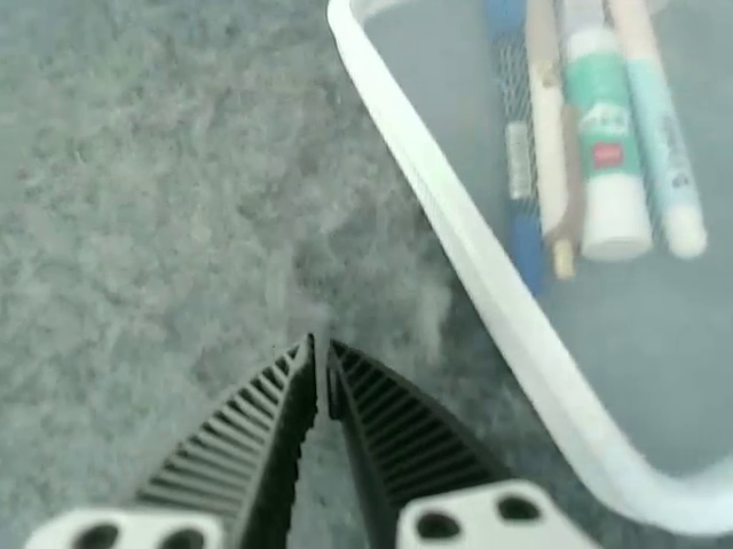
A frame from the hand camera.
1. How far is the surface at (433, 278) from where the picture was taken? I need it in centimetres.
Around 17.0 centimetres.
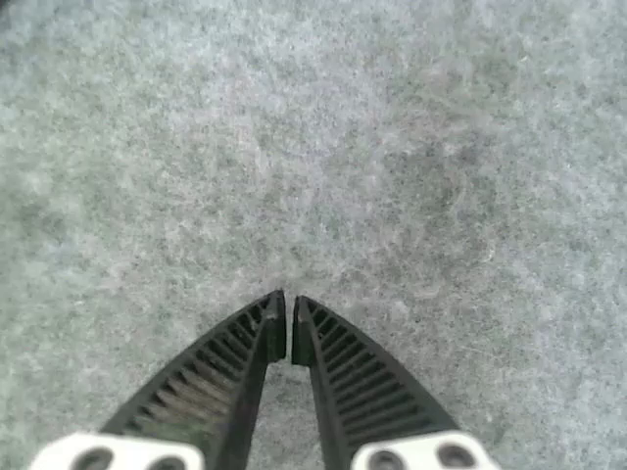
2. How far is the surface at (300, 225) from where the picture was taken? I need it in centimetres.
Around 13.9 centimetres.
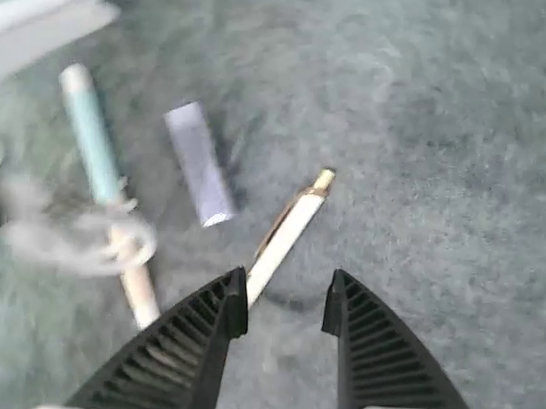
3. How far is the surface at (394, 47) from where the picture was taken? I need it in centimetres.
Around 21.1 centimetres.
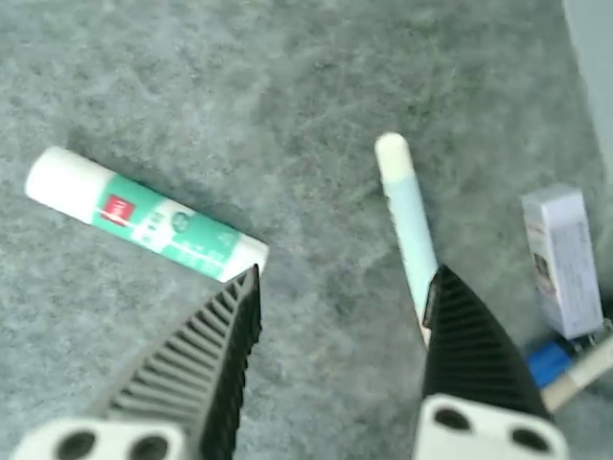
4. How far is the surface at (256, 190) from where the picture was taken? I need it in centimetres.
Around 16.0 centimetres.
